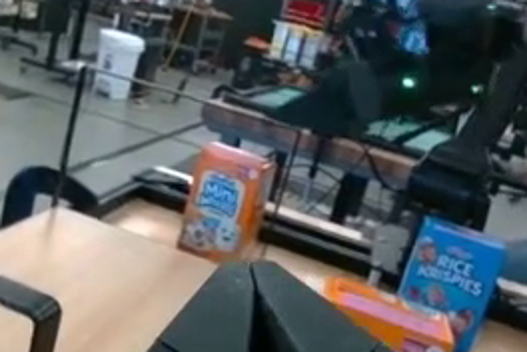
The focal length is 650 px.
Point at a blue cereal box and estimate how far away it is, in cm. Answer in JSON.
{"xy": [458, 255], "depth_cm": 59.3}
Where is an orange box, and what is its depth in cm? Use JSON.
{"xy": [414, 331], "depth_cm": 35.0}
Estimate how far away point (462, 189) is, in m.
0.688
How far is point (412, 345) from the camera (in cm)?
35.1
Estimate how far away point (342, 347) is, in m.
0.073
